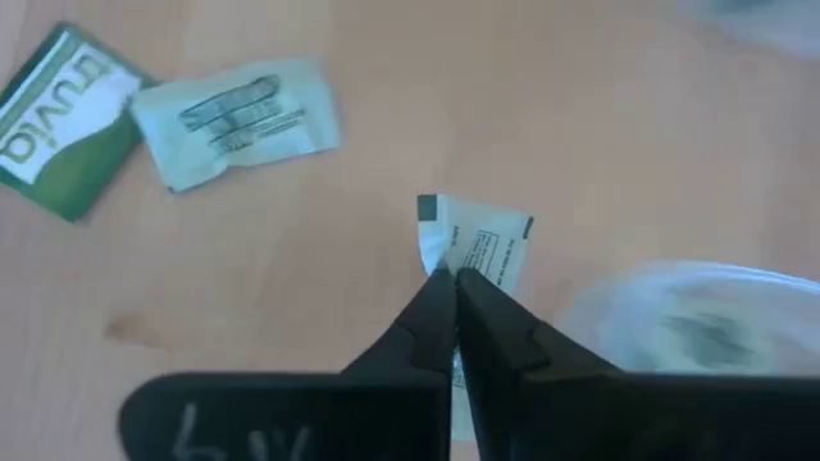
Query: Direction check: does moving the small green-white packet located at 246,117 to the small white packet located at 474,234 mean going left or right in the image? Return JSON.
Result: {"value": "right"}
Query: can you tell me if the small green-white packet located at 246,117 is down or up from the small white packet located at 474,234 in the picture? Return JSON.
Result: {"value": "up"}
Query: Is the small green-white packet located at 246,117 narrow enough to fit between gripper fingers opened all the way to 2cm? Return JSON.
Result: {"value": false}
